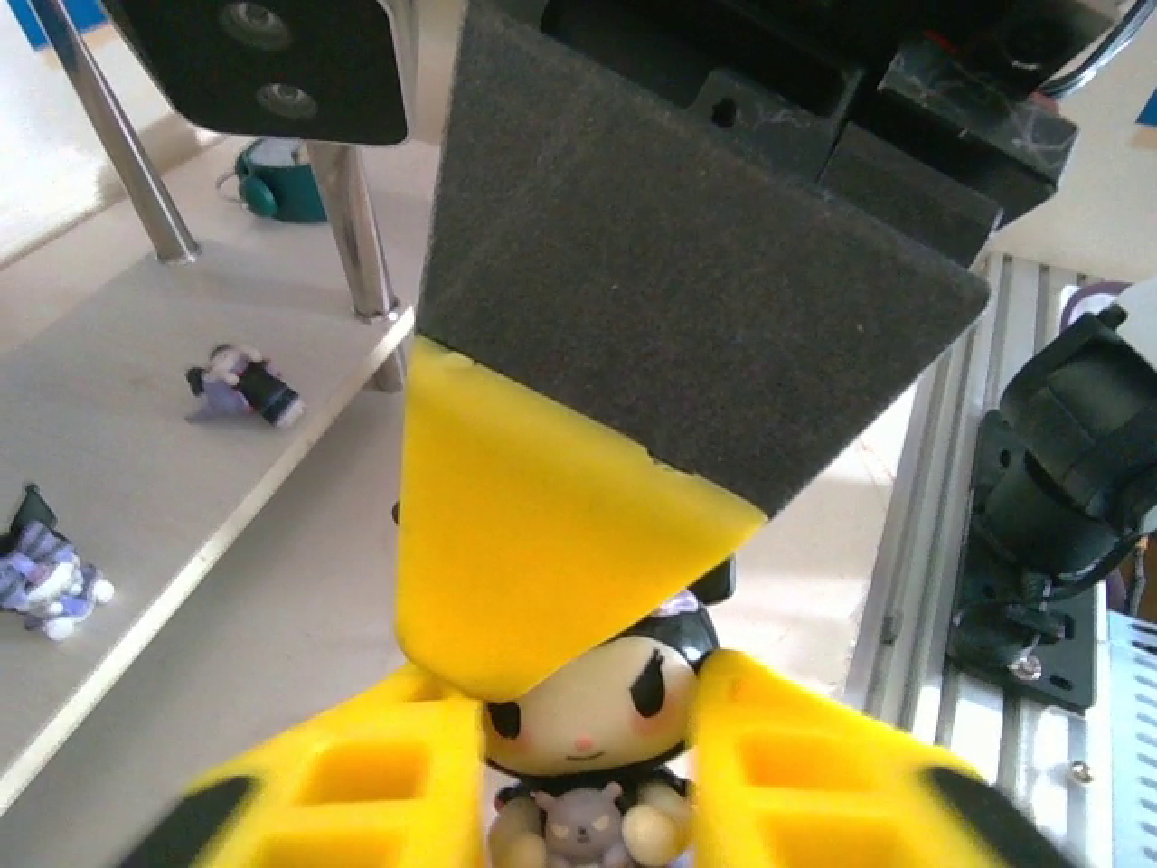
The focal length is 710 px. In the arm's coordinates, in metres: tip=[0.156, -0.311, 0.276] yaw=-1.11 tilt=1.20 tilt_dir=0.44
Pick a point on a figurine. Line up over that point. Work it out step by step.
Figurine: pixel (239, 380)
Spot straight below the gripper: (591, 697)
Offset right in the image ≈ -0.175 m
Offset up in the image ≈ 0.233 m
Image right, in the arm's axes = (cos(yaw), sin(yaw)) = (cos(-1.11), sin(-1.11)) = (0.445, -0.896)
Image up, in the arm's axes = (-sin(yaw), cos(yaw)) = (0.896, 0.445)
Move = offset right * image right + offset up * image up = -0.175 * (0.445, -0.896) + 0.233 * (0.896, 0.445) = (0.131, 0.260) m
New position = tip + move = (0.156, -0.311) + (0.131, 0.260) = (0.287, -0.051) m
Distance to move = sqrt(0.131^2 + 0.260^2) = 0.291 m
Lined up already (within 0.02 m)? 0.291 >= 0.02, so no
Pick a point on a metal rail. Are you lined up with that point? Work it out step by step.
Metal rail: pixel (1045, 754)
Spot straight below the gripper: (591, 697)
Offset right in the image ≈ 0.231 m
Offset up in the image ≈ 0.082 m (measured parallel to the ground, though from here the point appears below the landing spot)
Image right, in the arm's axes = (cos(yaw), sin(yaw)) = (cos(-1.11), sin(-1.11)) = (0.445, -0.896)
Image up, in the arm's axes = (-sin(yaw), cos(yaw)) = (0.896, 0.445)
Move = offset right * image right + offset up * image up = 0.231 * (0.445, -0.896) + 0.082 * (0.896, 0.445) = (0.176, -0.170) m
New position = tip + move = (0.156, -0.311) + (0.176, -0.170) = (0.332, -0.481) m
Distance to move = sqrt(0.176^2 + (-0.170)^2) = 0.245 m
Lined up (within 0.02 m)? 0.245 >= 0.02, so no
